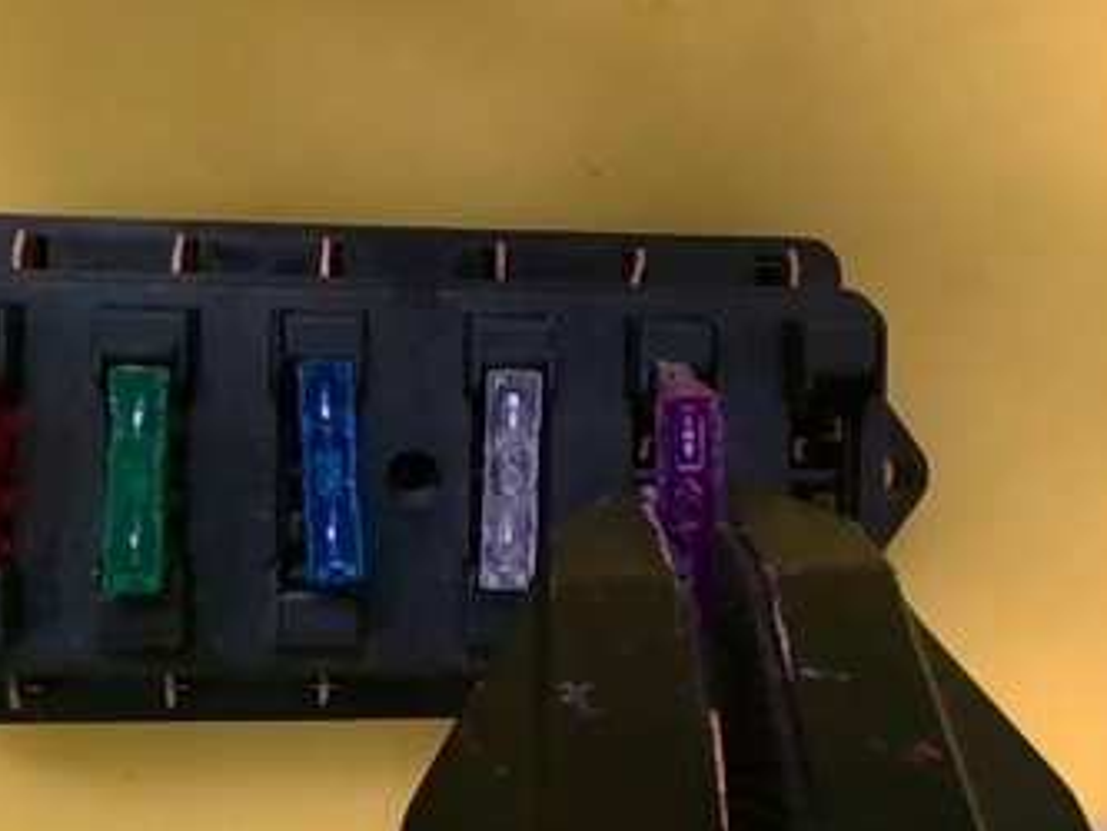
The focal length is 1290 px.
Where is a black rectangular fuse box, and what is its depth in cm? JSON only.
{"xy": [174, 463], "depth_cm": 11.6}
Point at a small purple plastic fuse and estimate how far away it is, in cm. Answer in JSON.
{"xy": [689, 413], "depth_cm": 10.6}
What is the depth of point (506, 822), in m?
0.06
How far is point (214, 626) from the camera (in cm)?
11.9
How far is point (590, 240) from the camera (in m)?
0.13
